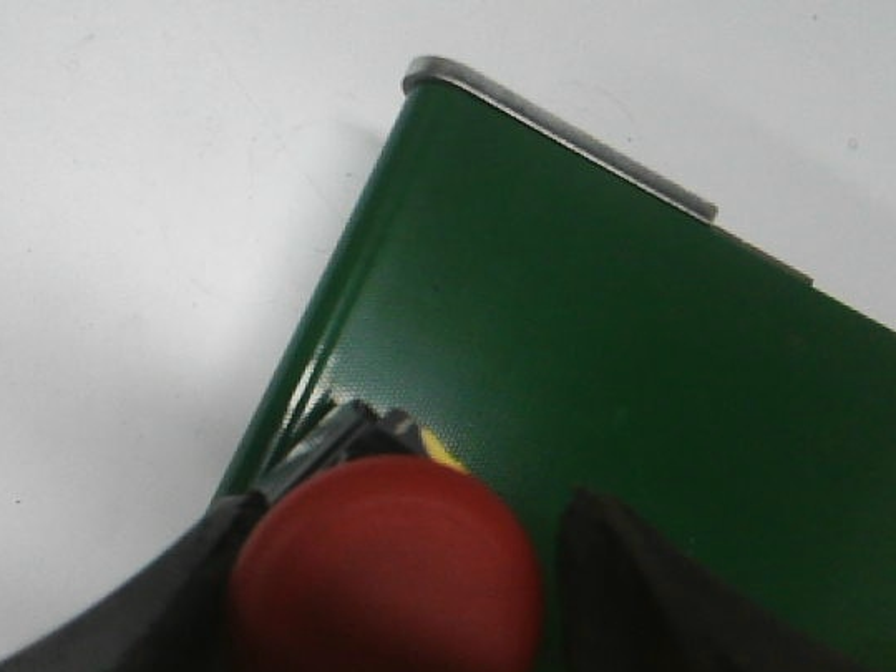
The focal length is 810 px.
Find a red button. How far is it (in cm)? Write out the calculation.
Position in the image: (387, 606)
Edges: (235, 648), (536, 572)
Size in the image = sqrt((536 - 235)**2 + (648 - 572)**2) = 310 px
Physical size ~ 3.9 cm
Distance = focal length * physical size / size in the image = 810 * 3.9 / 310 = 10.2 cm
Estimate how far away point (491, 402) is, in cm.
18.7
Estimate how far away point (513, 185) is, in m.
0.190
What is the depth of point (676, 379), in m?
0.198
